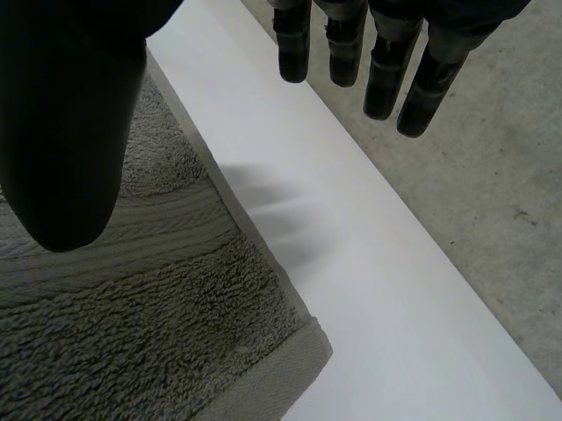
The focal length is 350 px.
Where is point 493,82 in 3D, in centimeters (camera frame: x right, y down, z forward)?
(27.3, -15.9, 43.3)

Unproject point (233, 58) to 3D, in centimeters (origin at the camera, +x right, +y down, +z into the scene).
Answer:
(-5.5, -18.3, 42.2)

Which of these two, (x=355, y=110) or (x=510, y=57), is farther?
(x=355, y=110)

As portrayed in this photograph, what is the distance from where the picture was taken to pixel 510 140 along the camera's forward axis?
0.43 meters

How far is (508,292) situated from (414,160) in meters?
0.22

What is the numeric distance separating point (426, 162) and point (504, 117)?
0.11 metres

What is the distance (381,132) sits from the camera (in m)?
0.52

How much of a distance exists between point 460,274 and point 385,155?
19.8 centimetres

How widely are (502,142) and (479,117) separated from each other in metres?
0.04

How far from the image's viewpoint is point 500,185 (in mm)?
445

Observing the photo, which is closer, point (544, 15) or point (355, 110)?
point (544, 15)

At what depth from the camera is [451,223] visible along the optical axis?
1.579ft

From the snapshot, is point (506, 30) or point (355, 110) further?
point (355, 110)

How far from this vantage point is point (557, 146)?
0.41m

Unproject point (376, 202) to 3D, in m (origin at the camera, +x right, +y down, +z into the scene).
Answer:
(0.126, -0.007, 0.442)

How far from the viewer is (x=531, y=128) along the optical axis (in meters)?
0.42

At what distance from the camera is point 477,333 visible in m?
0.39

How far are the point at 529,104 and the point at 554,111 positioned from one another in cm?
2.6

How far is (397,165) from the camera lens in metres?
0.51

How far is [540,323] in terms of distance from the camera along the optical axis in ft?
1.44

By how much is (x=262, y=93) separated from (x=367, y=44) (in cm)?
20.6
